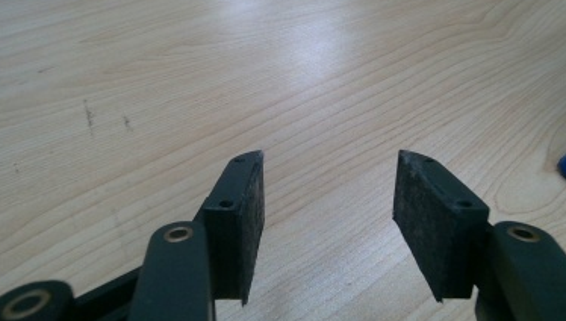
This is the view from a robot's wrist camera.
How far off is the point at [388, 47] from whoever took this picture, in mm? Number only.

252

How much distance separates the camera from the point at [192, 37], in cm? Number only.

27.3

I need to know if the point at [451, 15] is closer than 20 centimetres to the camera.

no

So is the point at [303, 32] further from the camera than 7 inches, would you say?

yes

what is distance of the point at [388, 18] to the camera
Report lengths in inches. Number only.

11.0

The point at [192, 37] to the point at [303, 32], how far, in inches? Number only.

3.6

